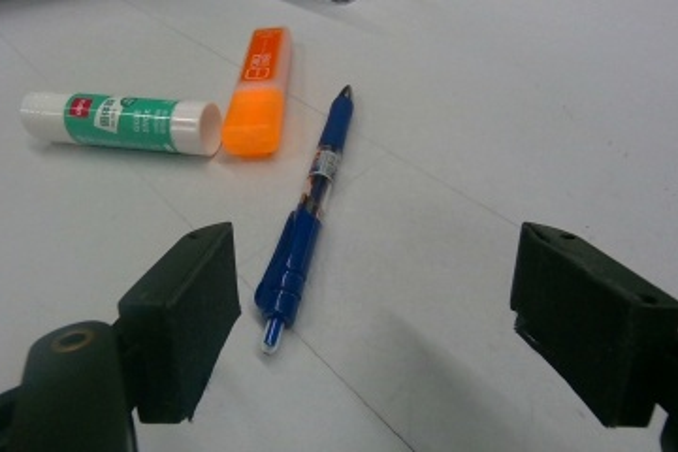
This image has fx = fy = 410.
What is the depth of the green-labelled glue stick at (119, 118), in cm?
19.2
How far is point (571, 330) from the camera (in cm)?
7.8
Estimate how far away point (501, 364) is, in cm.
13.2
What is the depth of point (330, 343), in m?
0.140
